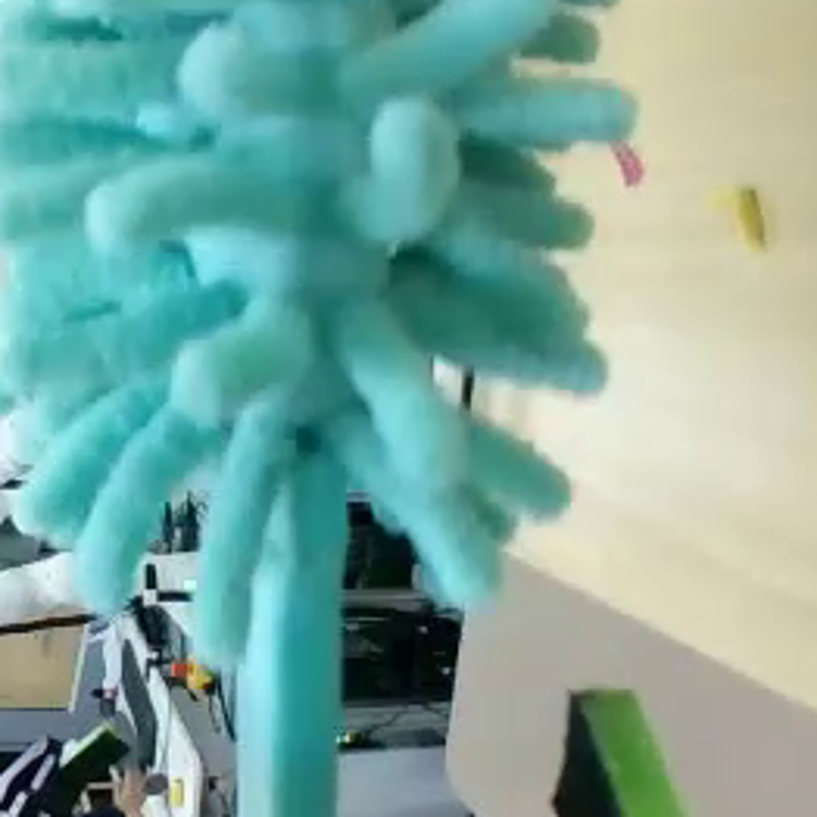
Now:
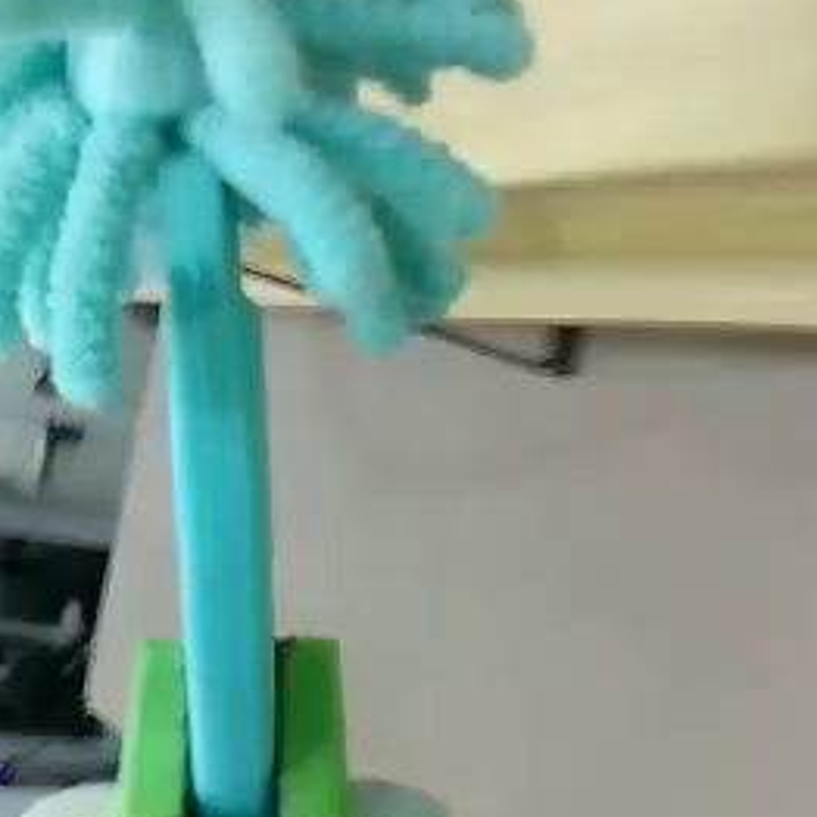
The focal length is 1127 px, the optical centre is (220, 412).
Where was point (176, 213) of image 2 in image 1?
moved
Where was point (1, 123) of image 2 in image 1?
moved
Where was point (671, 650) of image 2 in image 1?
out of view
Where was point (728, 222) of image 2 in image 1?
out of view
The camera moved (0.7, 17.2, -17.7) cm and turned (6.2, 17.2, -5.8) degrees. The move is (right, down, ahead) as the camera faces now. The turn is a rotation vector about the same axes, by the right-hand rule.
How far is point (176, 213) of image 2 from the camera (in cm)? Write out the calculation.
In image 1: it moved, so can't triangulate
Depth ≈ 10.3 cm
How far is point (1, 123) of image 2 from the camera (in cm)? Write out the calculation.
In image 1: it moved, so can't triangulate
Depth ≈ 11.0 cm
